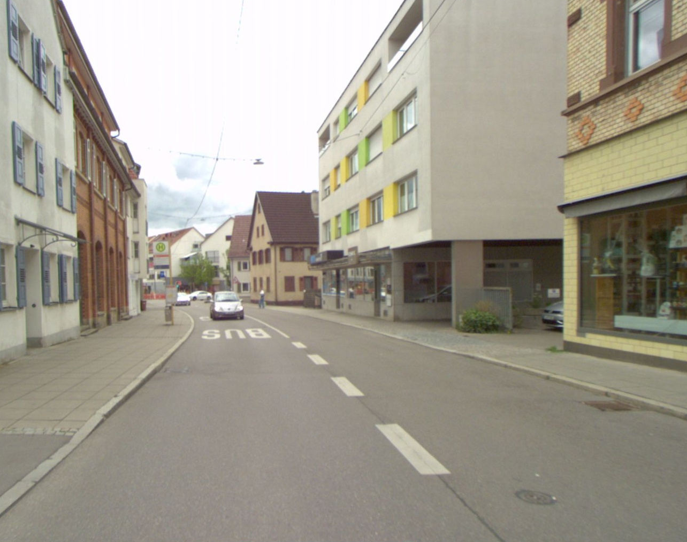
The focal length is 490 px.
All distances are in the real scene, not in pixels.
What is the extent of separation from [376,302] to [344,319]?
1.72 m

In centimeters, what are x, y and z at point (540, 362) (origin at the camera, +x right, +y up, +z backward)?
(368, -181, -1034)

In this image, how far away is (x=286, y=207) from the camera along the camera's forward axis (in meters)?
47.6

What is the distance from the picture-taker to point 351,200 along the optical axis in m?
28.0

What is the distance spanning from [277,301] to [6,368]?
35.7 meters

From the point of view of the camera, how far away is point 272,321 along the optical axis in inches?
940

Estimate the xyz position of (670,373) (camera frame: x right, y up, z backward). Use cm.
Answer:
(500, -166, -880)

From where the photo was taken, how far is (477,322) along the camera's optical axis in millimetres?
16545

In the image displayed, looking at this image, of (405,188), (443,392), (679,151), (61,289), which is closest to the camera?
(443,392)

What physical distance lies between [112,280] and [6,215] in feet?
49.4

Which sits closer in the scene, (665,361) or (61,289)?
(665,361)

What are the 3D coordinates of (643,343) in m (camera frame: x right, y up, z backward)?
(4.87, -1.26, -9.28)

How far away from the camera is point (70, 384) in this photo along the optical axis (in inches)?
296

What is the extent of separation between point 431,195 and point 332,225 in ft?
48.8

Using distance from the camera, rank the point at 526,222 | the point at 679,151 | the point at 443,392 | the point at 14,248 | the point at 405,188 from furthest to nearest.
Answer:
the point at 405,188, the point at 526,222, the point at 14,248, the point at 679,151, the point at 443,392

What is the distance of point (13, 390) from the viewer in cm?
691

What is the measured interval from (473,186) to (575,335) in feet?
27.6

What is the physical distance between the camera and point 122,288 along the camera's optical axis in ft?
86.7

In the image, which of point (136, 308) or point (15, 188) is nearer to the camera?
point (15, 188)

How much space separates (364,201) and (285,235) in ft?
66.7

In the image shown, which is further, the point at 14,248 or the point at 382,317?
the point at 382,317

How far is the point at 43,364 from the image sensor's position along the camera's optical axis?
919cm

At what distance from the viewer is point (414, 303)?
22.3 meters
